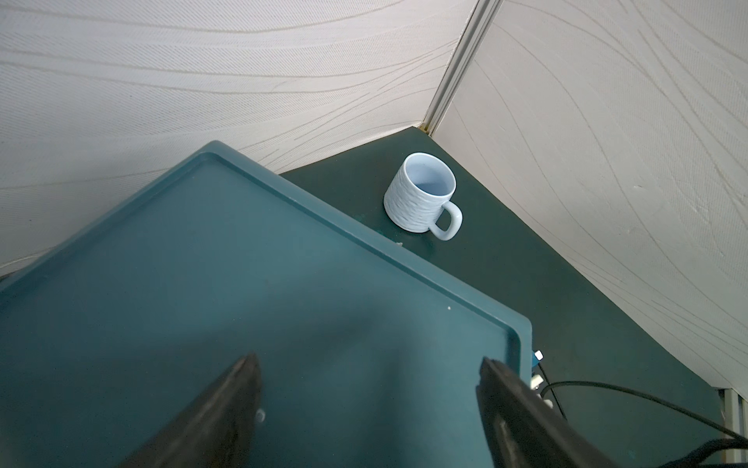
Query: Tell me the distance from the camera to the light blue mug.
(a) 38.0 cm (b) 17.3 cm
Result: (a)
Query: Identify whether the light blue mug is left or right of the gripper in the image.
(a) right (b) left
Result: (a)
